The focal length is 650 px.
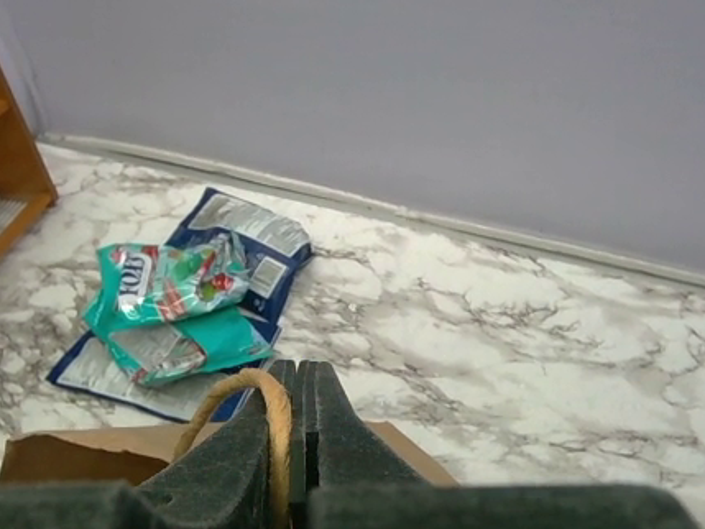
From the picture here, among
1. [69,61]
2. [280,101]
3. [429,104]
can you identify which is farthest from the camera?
[69,61]

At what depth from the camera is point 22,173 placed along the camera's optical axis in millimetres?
801

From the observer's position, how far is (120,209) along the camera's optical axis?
82.8 cm

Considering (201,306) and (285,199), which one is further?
(285,199)

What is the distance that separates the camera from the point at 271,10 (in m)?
0.71

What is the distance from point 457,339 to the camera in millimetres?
648

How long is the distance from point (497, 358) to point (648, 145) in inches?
10.02

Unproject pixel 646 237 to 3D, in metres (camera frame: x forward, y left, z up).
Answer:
(0.708, -0.316, 0.029)

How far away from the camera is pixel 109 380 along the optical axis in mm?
610

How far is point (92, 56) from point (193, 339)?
0.48 metres

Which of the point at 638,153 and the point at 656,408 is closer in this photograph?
the point at 656,408

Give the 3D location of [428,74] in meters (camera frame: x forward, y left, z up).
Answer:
(0.685, -0.078, 0.197)

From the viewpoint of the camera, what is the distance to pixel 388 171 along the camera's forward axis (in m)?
0.79

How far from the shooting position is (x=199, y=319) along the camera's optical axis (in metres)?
0.61

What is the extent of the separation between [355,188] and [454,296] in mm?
215

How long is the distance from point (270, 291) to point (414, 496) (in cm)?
64.7

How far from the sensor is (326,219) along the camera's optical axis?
2.610 ft

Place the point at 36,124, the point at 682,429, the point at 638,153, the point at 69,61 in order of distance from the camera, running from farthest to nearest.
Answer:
the point at 36,124 > the point at 69,61 > the point at 638,153 > the point at 682,429

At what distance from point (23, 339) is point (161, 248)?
179 millimetres

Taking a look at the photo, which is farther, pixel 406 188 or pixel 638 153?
pixel 406 188

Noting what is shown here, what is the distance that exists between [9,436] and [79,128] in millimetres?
541

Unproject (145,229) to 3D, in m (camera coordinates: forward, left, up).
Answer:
(0.798, 0.258, 0.044)

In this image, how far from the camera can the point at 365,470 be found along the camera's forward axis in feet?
0.27
